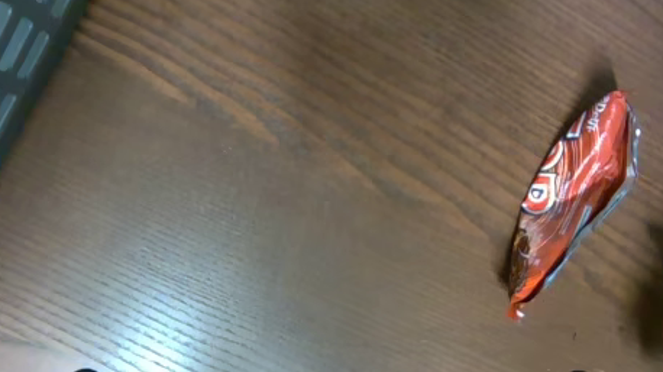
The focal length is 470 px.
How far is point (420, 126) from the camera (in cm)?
32.1
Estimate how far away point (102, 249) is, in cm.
30.4
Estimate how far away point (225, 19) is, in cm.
30.0
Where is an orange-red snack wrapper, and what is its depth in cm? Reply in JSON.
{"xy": [584, 178], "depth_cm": 31.5}
